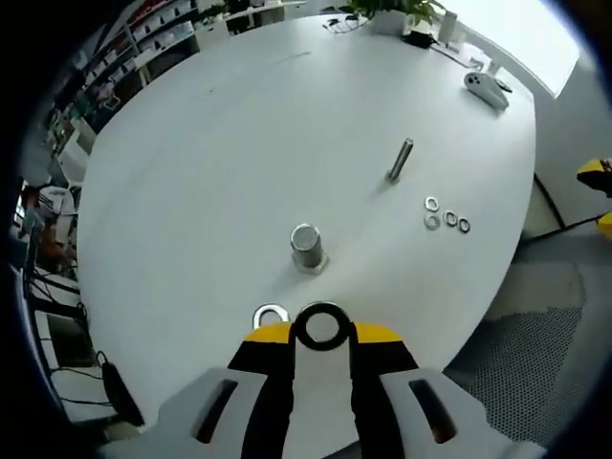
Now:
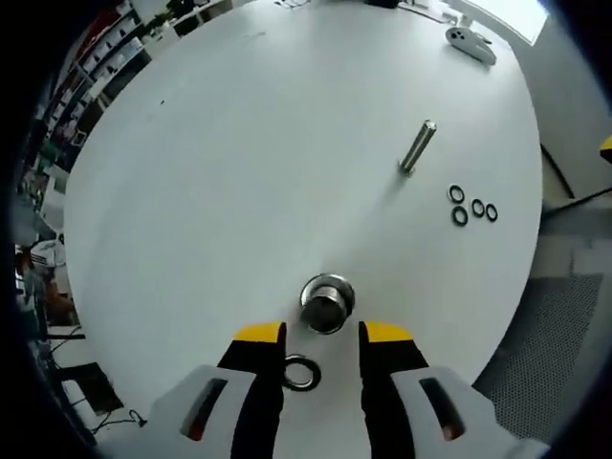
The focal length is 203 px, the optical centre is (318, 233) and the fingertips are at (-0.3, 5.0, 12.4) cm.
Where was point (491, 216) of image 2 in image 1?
[464, 228]
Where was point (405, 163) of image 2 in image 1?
[392, 172]
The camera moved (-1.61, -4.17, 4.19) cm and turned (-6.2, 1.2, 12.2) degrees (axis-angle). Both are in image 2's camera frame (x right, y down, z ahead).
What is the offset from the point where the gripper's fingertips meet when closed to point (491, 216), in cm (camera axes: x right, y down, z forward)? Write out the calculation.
In image 1: (464, 228)
Lens distortion: too large to triangulate
Depth by eye ~ 14.8 cm
Right of the camera ~ 17.4 cm
Down from the camera ~ -1.7 cm
From the fingertips = (right, down, depth) - fingertips = (17.4, -1.7, 14.8) - (-0.3, 5.0, 12.4) = (17.7, -6.7, 2.4) cm
Would closing now pinch that exact spot? no
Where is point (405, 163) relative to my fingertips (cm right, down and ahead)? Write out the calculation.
In image 1: (392, 172)
Lens distortion: too large to triangulate
Depth by eye ~ 15.1 cm
Right of the camera ~ 7.3 cm
Down from the camera ~ -5.9 cm
From the fingertips = (right, down, depth) - fingertips = (7.3, -5.9, 15.1) - (-0.3, 5.0, 12.4) = (7.6, -10.9, 2.7) cm
Would closing now pinch that exact spot? no
